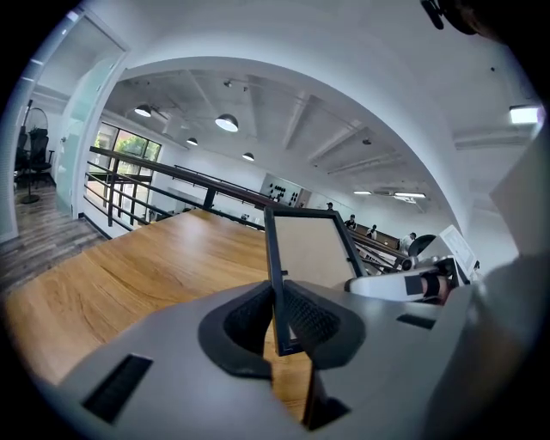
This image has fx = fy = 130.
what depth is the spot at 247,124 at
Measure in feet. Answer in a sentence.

The spot at 247,124 appears at a camera distance of 12.7 feet.

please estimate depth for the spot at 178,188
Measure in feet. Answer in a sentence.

The spot at 178,188 lies at roughly 15.8 feet from the camera.

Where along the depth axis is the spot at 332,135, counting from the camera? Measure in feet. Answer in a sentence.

The spot at 332,135 has a depth from the camera of 10.4 feet.

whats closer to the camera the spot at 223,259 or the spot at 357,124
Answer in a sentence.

Of the spot at 223,259 and the spot at 357,124, the lower depth value goes to the spot at 223,259.

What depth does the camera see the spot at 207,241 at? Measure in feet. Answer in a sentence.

The camera sees the spot at 207,241 at a depth of 1.6 feet.

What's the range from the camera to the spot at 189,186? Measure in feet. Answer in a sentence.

The depth at the spot at 189,186 is 16.4 feet.

